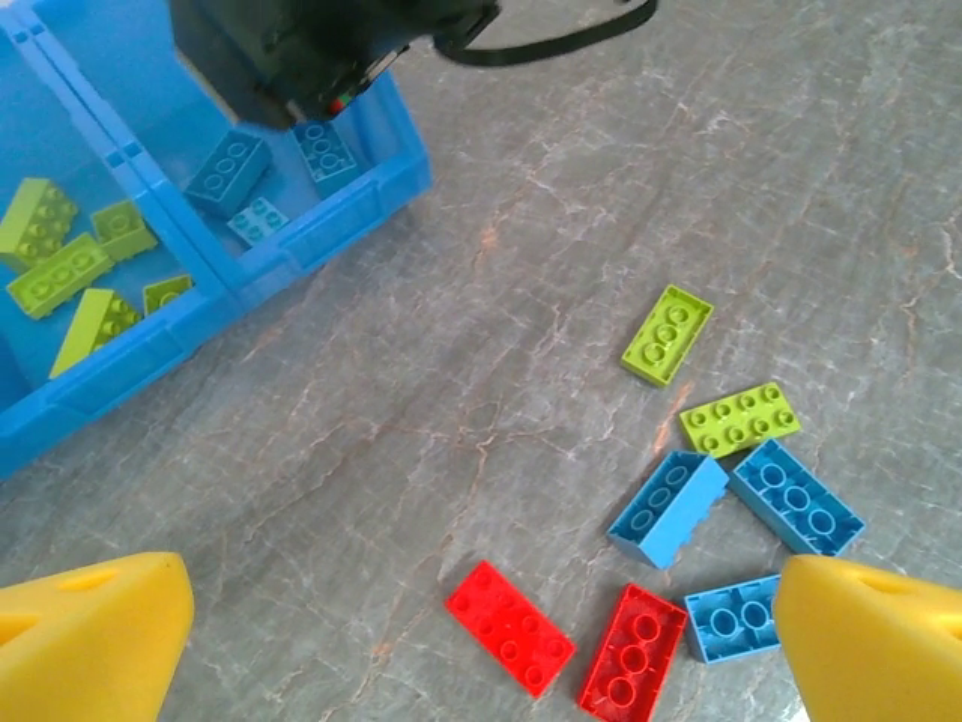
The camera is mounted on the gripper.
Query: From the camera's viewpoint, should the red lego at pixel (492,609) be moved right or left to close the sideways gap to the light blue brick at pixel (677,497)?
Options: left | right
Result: right
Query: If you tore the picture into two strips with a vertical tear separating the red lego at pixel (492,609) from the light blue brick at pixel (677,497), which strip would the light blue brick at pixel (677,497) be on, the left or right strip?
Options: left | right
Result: right
